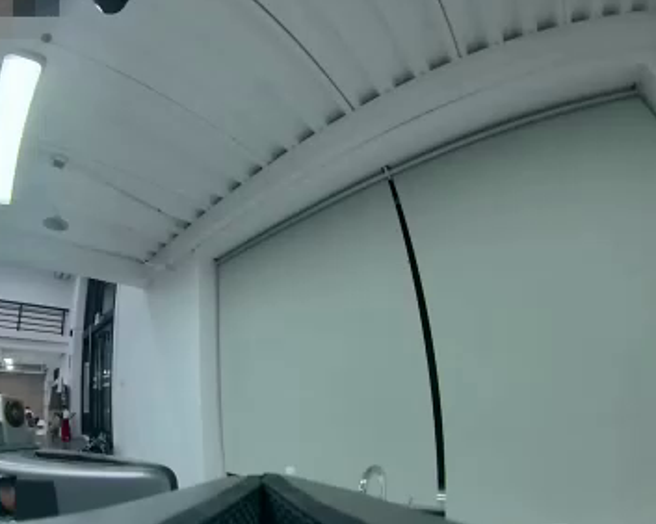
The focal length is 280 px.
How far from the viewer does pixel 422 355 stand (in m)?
1.53

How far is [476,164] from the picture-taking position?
1.73 m

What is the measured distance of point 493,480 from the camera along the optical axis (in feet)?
3.62

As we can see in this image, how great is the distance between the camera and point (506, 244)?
4.942 feet

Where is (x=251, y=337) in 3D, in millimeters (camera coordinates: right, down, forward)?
(-626, 616, 2203)

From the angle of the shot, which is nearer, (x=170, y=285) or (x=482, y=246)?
(x=482, y=246)

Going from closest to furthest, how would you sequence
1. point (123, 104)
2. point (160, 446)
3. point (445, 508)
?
point (445, 508) → point (123, 104) → point (160, 446)

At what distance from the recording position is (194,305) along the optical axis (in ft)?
8.01

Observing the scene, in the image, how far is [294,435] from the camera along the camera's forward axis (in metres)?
1.72

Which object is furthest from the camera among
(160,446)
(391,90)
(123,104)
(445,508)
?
(160,446)

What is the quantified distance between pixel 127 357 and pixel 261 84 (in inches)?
140.58

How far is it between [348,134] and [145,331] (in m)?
3.02

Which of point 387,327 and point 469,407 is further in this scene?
point 387,327

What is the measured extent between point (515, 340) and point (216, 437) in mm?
2366

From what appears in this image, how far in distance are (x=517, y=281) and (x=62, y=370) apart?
289.14 inches

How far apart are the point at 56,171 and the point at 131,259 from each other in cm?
154.6

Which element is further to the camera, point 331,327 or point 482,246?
point 331,327

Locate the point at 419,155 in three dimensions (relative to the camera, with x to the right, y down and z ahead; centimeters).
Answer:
(61.2, -71.9, 192.4)

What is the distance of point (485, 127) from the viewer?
1734 millimetres

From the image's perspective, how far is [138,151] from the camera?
1777 mm

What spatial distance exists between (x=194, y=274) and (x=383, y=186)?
188.3 centimetres

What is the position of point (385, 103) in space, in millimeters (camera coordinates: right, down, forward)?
(399, -1042, 1847)

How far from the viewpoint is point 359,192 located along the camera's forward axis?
2094 mm
